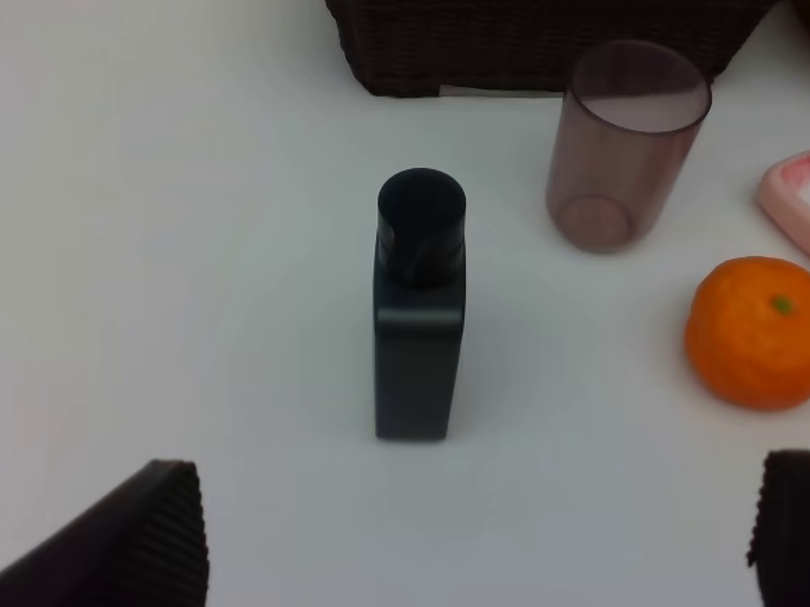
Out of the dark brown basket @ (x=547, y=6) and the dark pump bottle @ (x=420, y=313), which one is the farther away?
The dark brown basket.
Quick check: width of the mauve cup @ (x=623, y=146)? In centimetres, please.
Roughly 6.4 cm.
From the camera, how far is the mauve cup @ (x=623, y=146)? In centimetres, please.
Roughly 38.8 cm.
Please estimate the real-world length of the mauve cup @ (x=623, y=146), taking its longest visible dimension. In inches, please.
Roughly 4.5 in.
